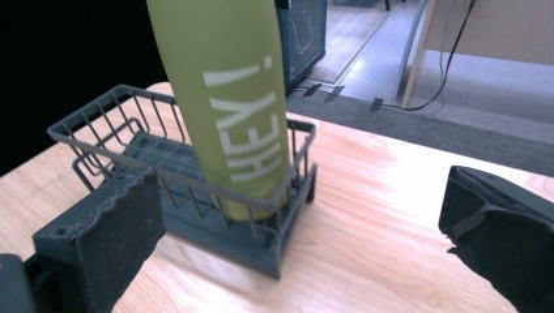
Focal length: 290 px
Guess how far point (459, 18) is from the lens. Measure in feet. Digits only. 3.9
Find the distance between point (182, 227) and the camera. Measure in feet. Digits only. 0.9
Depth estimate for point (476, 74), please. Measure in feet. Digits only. 5.8
